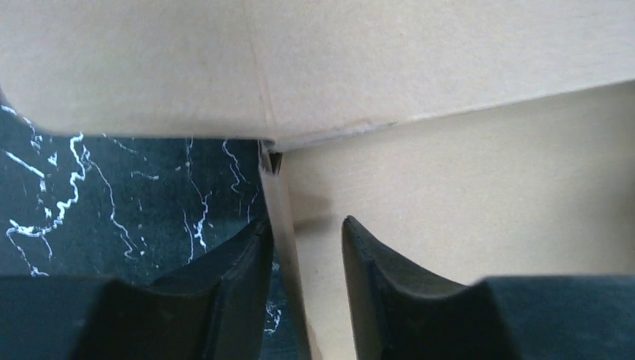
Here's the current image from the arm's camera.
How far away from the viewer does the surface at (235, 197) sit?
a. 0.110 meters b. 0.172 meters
b
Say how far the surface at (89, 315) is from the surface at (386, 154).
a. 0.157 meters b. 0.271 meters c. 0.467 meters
a
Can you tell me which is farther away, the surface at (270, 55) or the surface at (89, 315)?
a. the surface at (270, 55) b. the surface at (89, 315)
a
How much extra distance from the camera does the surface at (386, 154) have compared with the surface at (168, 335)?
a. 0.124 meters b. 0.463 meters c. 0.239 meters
a
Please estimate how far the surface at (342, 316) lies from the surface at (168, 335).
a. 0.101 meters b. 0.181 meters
b
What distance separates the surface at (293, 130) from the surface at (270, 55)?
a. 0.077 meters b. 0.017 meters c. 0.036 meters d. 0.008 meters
c
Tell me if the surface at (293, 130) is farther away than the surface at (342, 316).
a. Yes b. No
b
